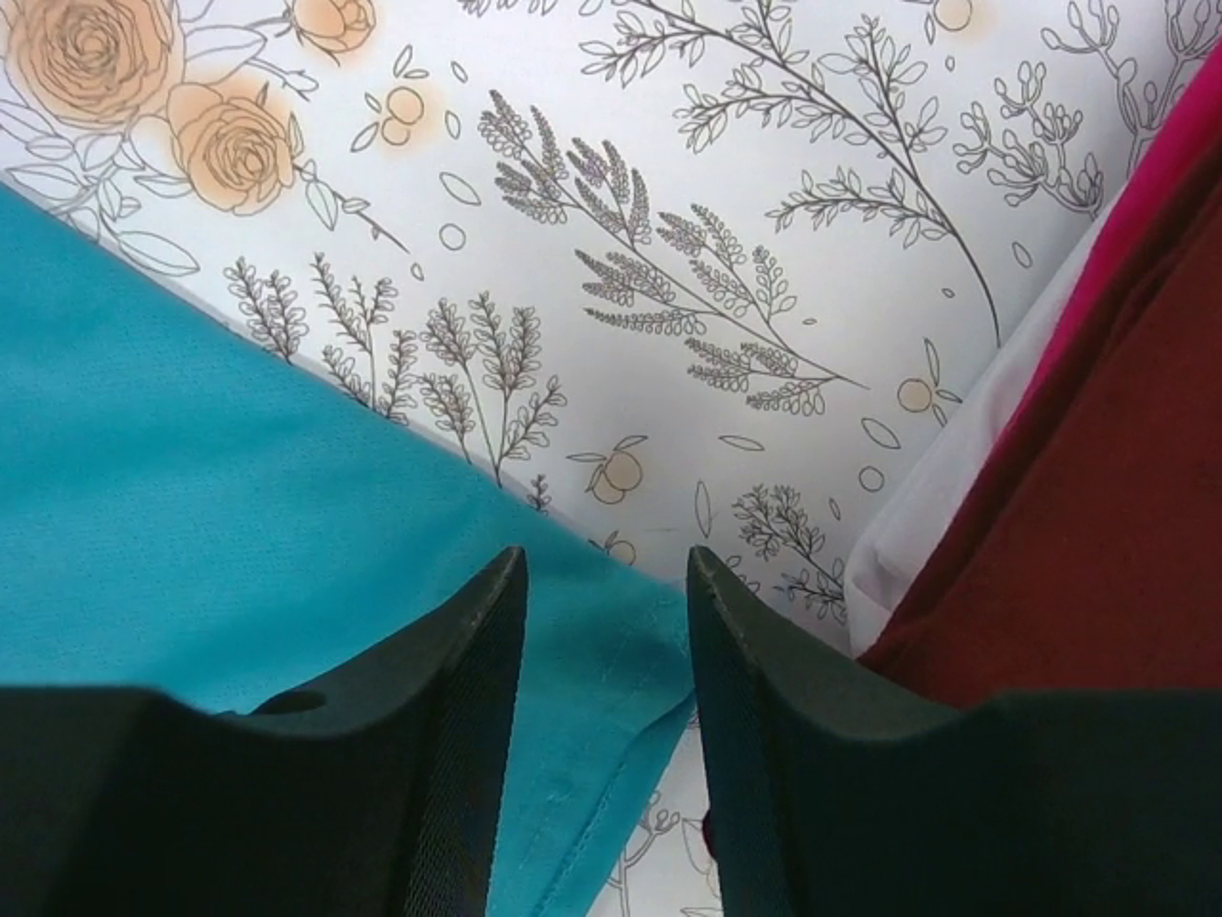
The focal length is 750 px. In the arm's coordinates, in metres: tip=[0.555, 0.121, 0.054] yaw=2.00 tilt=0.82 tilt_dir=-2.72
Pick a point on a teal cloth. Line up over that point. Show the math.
Teal cloth: at (218, 526)
Where the gripper would land: (604, 536)
Offset right in the picture ≈ -0.095 m
Offset up in the picture ≈ 0.002 m
Picture right, in the arm's axes = (cos(yaw), sin(yaw)) = (cos(2.00), sin(2.00)) = (-0.416, 0.909)
Picture up, in the arm's axes = (-sin(yaw), cos(yaw)) = (-0.909, -0.416)
Move = offset right × picture right + offset up × picture up = -0.095 × (-0.416, 0.909) + 0.002 × (-0.909, -0.416) = (0.038, -0.087) m
Goal = tip + move = (0.555, 0.121) + (0.038, -0.087) = (0.593, 0.034) m
Length of the move = √(0.038² + (-0.087)²) = 0.095 m
Lined up before moving (within 0.02 m)? 0.095 ≥ 0.02, so no
